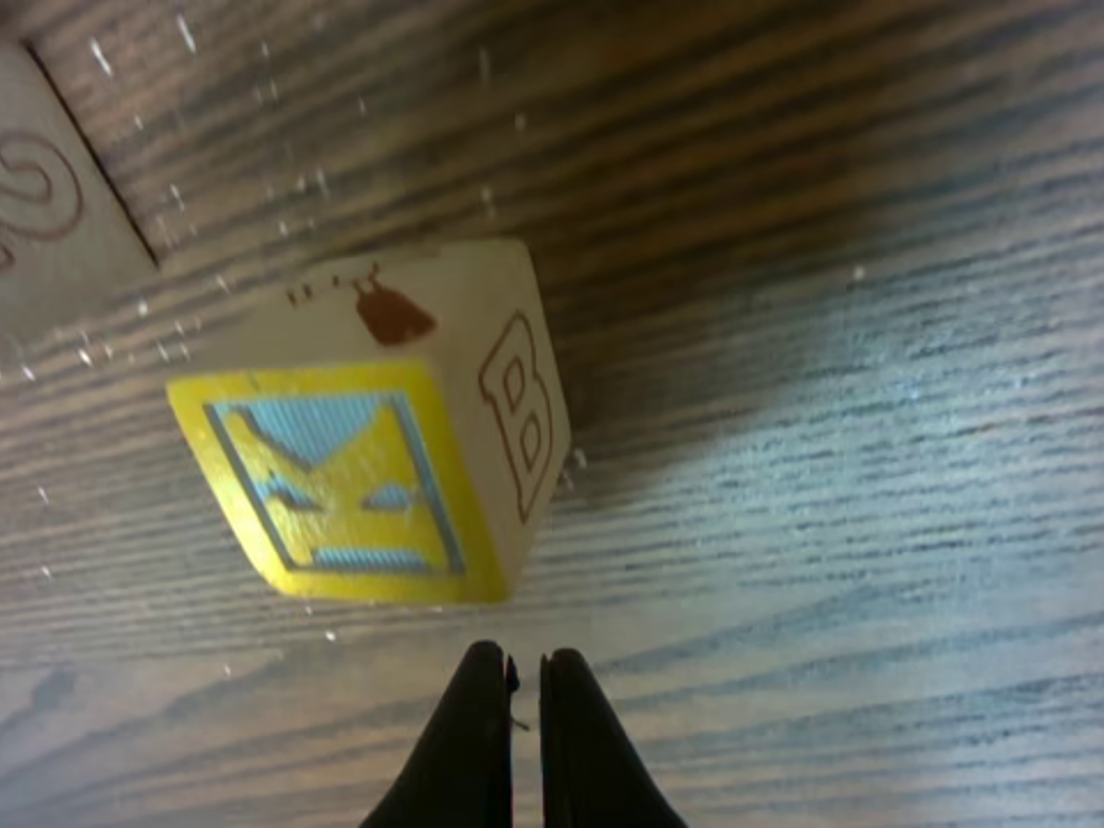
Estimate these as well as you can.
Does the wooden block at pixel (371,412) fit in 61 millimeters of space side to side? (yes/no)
Yes

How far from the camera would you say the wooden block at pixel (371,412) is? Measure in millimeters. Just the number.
69

